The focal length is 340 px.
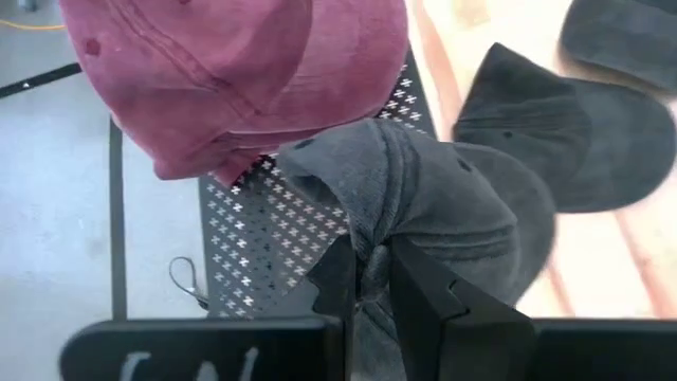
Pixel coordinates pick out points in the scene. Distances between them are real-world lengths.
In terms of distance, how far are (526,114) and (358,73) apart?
0.707ft

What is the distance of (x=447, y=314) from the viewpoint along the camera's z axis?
6.1 centimetres

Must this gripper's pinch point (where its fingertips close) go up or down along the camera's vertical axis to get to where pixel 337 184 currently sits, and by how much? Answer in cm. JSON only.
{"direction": "up", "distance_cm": 2.2}

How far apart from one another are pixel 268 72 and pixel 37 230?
1.962 m

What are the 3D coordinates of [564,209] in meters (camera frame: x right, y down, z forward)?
(0.239, 0.016, 0.364)

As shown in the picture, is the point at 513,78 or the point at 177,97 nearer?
the point at 177,97

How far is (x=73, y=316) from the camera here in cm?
144.3

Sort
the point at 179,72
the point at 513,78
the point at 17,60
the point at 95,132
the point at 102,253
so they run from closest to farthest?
1. the point at 179,72
2. the point at 513,78
3. the point at 102,253
4. the point at 95,132
5. the point at 17,60

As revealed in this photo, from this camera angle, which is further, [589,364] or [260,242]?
[260,242]

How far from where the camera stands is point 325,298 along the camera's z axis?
2.60 inches

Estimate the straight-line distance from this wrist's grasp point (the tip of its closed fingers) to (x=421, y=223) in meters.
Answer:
0.018

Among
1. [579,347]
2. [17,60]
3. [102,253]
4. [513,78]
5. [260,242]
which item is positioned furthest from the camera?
[17,60]

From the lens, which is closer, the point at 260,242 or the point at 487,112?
the point at 260,242

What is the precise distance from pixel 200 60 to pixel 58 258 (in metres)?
1.827

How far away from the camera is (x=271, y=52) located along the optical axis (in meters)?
0.209

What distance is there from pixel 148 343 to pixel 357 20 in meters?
0.243

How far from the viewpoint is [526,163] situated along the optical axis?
0.336m

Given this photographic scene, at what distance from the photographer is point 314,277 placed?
75 mm

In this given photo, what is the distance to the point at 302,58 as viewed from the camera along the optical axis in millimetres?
225

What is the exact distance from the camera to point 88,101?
1.695 m

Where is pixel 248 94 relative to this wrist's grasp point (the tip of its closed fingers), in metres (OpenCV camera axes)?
(-0.070, -0.083, 0.110)

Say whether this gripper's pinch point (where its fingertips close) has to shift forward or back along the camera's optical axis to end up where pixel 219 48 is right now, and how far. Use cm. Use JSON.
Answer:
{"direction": "forward", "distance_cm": 8.6}

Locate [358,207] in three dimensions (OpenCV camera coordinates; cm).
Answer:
(0.5, 0.4, 10.5)

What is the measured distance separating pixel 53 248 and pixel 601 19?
203.3 centimetres

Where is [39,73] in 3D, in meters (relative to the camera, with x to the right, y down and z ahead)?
(-1.601, -0.639, 1.800)

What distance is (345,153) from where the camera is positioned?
0.390 ft

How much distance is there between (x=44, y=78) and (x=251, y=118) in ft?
7.344
